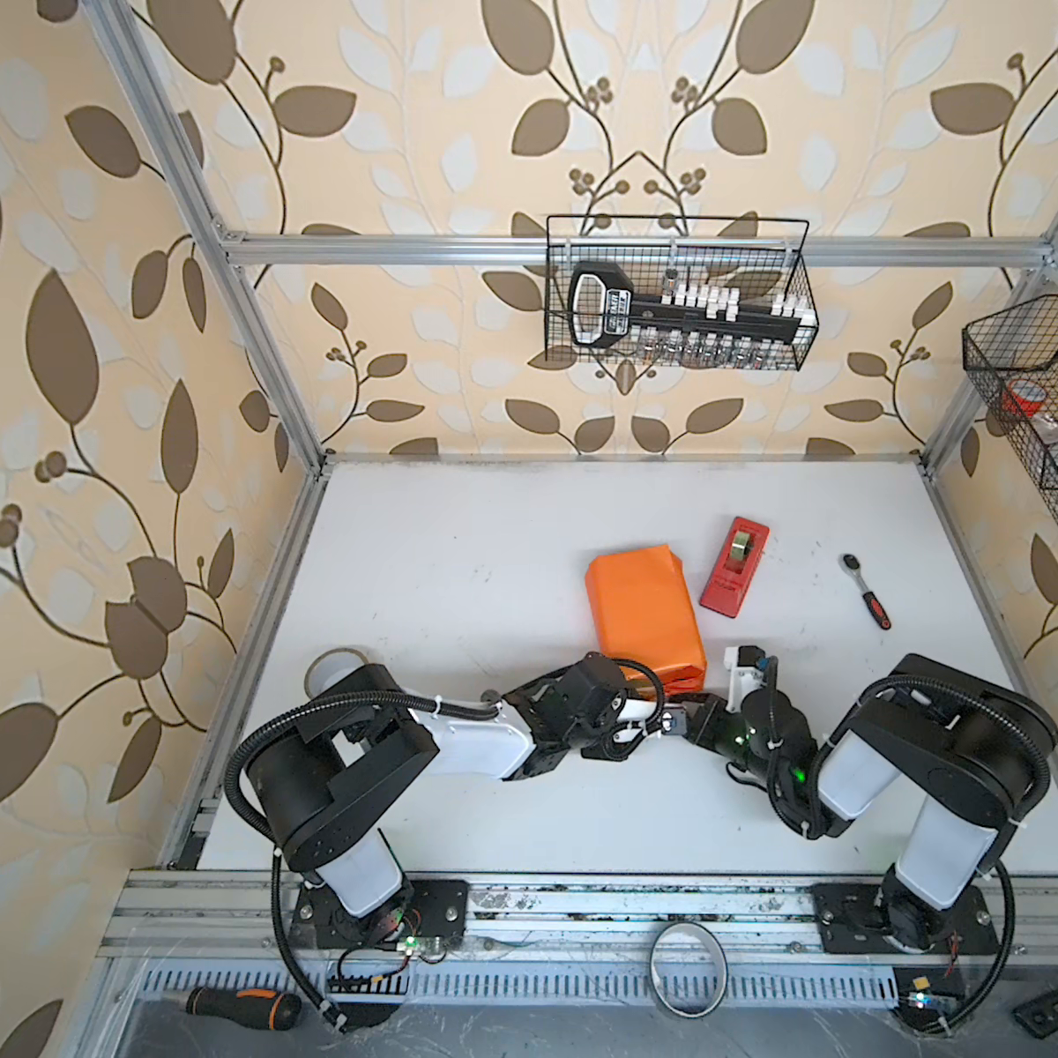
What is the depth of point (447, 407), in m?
1.173
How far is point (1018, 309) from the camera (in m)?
0.837
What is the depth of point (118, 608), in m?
0.764
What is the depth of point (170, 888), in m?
0.788
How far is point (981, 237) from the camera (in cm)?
92.8
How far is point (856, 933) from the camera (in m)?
0.737
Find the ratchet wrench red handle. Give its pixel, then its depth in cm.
(850, 562), 106.0 cm
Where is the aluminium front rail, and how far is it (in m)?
(186, 941), 0.740 m
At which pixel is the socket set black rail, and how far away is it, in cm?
(693, 323), 85.5 cm
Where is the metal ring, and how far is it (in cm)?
(688, 962), 72.9 cm
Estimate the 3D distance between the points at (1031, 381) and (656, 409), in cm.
56.2
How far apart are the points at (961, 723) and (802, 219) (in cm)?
68.2
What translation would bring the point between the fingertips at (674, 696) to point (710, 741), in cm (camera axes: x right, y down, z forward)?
3.3, 3.1, -9.4
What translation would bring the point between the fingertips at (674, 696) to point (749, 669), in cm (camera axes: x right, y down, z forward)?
8.6, -5.7, -8.1
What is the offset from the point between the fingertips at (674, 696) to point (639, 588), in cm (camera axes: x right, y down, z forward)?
-4.4, -14.8, 5.7
